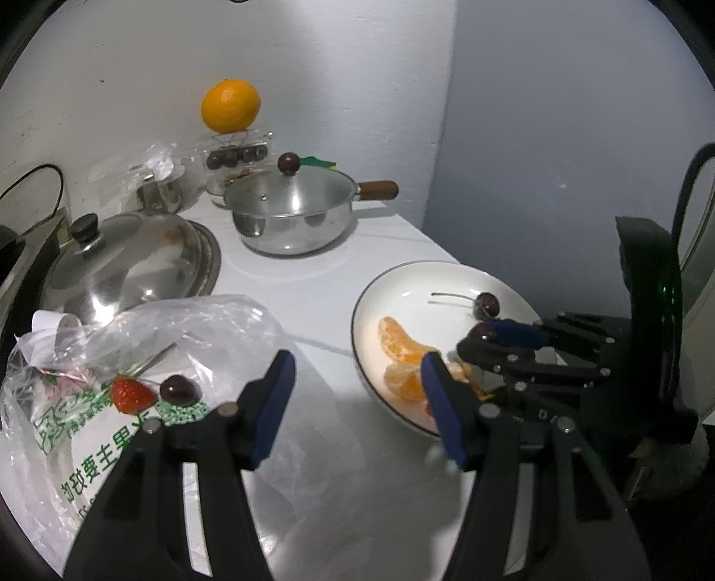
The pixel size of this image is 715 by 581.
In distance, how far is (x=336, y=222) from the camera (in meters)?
0.307

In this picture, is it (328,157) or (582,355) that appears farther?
(328,157)

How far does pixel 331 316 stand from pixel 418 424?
133 mm

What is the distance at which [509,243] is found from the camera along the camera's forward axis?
0.416 meters

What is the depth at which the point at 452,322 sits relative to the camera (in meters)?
0.250

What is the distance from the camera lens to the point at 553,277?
0.357 m

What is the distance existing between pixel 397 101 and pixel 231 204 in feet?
1.731

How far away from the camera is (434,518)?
0.419 ft

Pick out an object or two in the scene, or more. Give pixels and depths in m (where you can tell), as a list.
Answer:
- plate [401, 276]: 0.260 m
- clear plastic bag [133, 339]
- large steel lid [129, 264]: 0.211 m
- lidded steel saucepan [291, 215]: 0.265 m
- cherry [177, 388]: 0.161 m
- strawberry [131, 394]: 0.146 m

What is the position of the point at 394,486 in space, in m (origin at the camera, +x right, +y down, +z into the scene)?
(0.026, 0.132, 0.146)

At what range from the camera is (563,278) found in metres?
0.340

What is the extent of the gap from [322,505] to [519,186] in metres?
0.471

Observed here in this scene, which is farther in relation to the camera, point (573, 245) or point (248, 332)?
point (573, 245)

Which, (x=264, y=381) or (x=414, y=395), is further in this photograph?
(x=414, y=395)

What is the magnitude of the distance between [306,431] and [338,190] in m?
0.283

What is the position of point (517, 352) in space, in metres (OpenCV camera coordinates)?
(0.103, 0.041, 0.150)

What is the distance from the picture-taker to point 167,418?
0.526 ft

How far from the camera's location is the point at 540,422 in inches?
3.98
